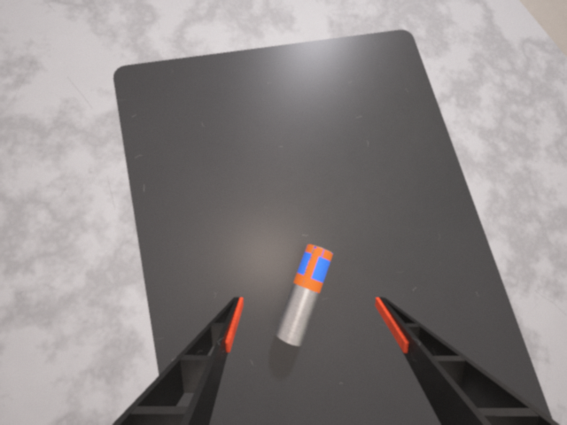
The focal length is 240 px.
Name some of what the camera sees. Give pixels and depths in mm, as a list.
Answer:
- battery [303,295]: 173 mm

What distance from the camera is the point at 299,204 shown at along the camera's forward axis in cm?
20.5

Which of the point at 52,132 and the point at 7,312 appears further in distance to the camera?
the point at 52,132

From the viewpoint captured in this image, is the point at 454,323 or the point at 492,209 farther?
the point at 492,209

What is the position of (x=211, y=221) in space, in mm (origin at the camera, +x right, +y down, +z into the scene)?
(-58, 8, 196)

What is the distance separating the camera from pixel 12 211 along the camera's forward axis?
0.18 metres

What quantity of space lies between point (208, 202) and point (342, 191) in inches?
4.48

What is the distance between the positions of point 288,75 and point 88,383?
290 mm

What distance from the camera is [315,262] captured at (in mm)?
178

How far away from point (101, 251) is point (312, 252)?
0.16m

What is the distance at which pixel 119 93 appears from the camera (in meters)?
0.21

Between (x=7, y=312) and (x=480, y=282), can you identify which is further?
(x=480, y=282)

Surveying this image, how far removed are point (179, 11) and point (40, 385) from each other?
31.9 centimetres

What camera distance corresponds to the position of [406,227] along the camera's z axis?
0.692 feet

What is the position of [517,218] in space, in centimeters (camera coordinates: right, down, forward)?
(21.6, 0.5, 22.4)

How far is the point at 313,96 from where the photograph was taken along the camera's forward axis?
0.735 ft

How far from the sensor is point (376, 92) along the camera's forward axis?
0.23 meters

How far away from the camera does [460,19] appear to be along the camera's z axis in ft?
0.84
